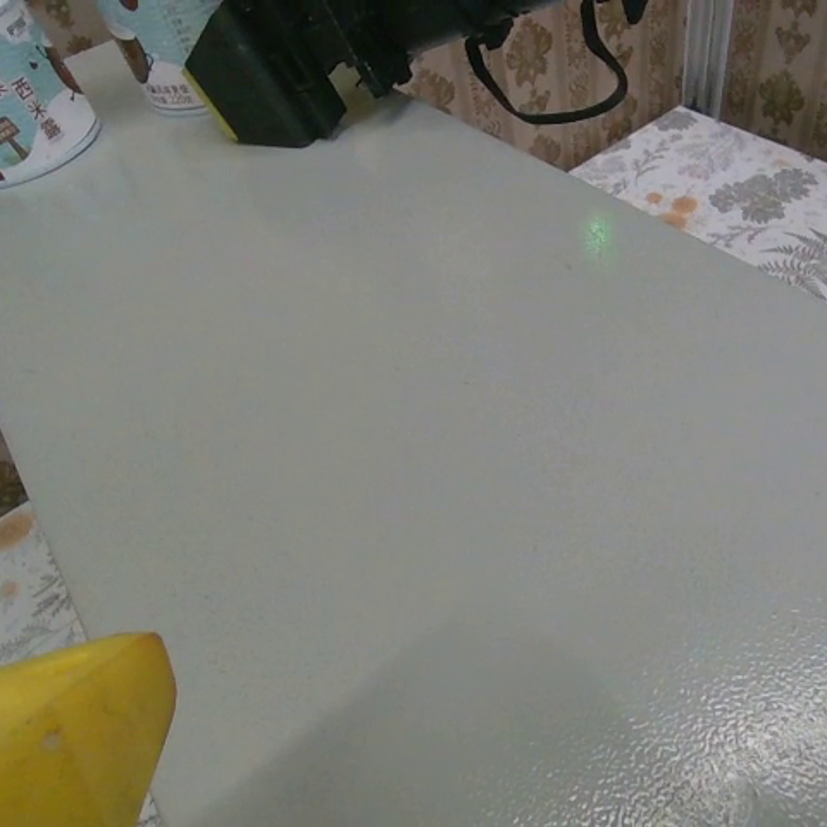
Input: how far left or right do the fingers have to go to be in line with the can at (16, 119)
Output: Left by 0.215 m
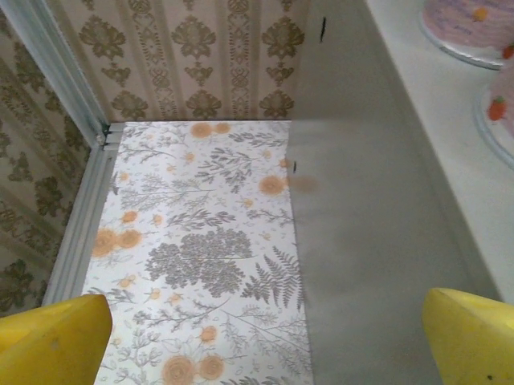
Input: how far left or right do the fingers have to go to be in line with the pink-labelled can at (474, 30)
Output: Right by 0.103 m
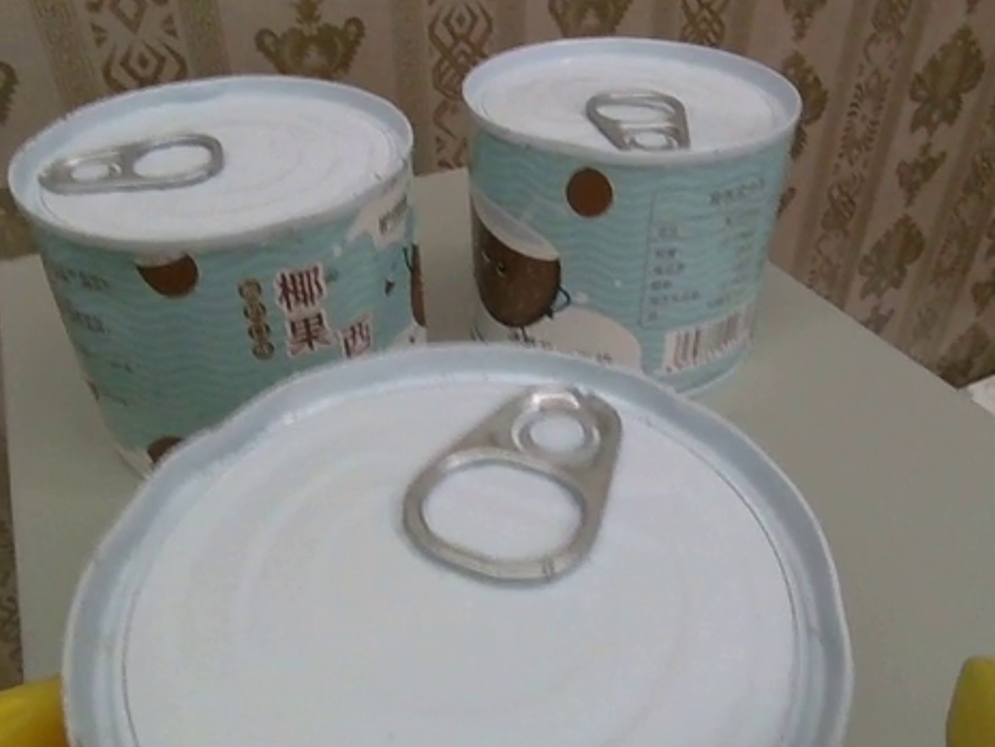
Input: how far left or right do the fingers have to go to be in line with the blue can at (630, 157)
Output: Right by 0.019 m
